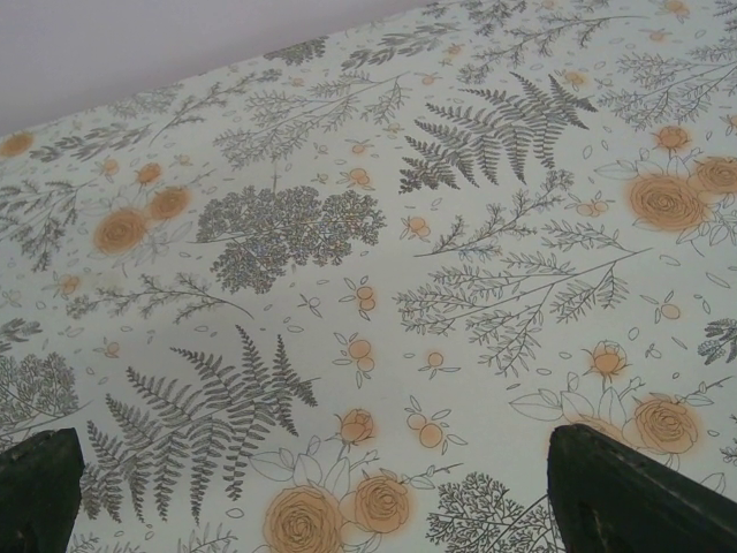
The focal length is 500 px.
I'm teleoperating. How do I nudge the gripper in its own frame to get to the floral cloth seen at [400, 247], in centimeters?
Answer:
In the gripper frame, the offset from the fingertips to the floral cloth seen at [400, 247] is 5.8 centimetres to the right, 4.8 centimetres down and 22.8 centimetres forward.
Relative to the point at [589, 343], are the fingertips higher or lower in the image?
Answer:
The fingertips are lower in the image.
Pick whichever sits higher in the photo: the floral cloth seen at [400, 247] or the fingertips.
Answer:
In the photo, the floral cloth seen at [400, 247] appears higher than the fingertips.
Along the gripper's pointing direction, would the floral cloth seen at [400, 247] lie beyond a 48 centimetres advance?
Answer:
No
